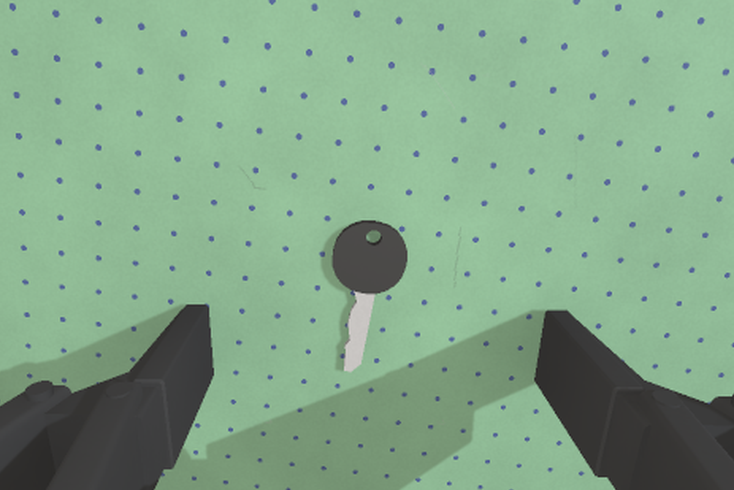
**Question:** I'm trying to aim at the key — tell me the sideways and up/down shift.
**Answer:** Adjust 3 mm to the left and 20 mm up.

